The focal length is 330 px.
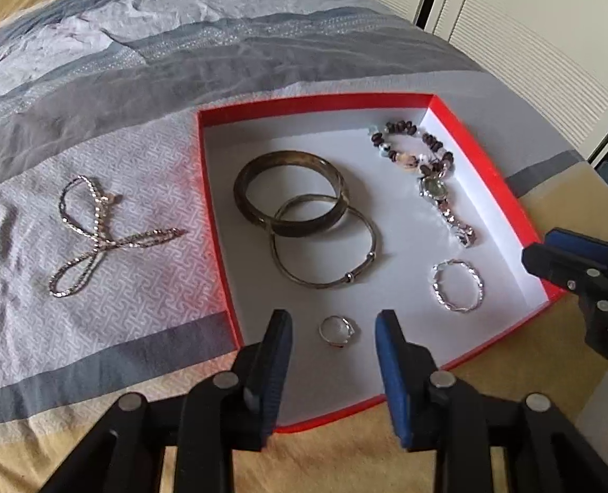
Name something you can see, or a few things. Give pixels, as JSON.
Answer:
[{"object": "small silver ring", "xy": [337, 330]}, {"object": "red tray", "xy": [212, 195]}]

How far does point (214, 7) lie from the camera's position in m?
0.45

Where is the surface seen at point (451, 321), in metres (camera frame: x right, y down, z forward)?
(0.094, 0.050, 0.191)

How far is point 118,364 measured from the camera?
0.497 ft

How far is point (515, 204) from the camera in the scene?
201 millimetres

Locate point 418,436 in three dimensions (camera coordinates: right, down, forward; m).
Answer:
(0.026, 0.046, 0.064)

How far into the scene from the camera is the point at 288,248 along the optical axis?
0.20 m

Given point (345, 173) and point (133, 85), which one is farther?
point (133, 85)

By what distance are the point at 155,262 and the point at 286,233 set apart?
0.08 meters

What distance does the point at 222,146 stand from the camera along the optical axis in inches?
9.25

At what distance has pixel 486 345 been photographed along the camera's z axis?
14.9cm

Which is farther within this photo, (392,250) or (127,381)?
(392,250)

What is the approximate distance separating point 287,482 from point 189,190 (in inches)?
7.52

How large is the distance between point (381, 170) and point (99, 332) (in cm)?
23.0

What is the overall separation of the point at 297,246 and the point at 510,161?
0.24 m

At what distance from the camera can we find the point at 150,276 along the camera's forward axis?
18.1 cm

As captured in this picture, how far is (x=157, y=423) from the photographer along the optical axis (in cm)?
6.9

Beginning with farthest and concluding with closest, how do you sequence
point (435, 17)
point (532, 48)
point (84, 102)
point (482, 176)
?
point (435, 17) > point (532, 48) > point (84, 102) > point (482, 176)
